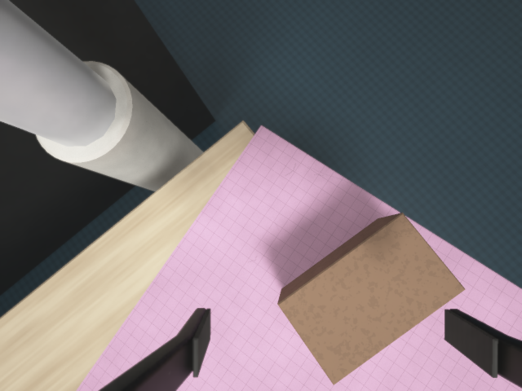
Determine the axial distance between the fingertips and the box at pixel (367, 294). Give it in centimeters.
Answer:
5.6 centimetres.
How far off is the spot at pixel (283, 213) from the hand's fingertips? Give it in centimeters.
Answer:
13.2 centimetres.
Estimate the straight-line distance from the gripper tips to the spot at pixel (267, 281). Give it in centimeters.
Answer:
12.4 centimetres.
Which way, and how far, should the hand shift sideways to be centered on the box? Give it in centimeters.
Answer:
3.5 centimetres to the right.
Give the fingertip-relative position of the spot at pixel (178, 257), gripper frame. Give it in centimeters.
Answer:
9.4 centimetres to the left, 0.0 centimetres up, 13.2 centimetres forward.
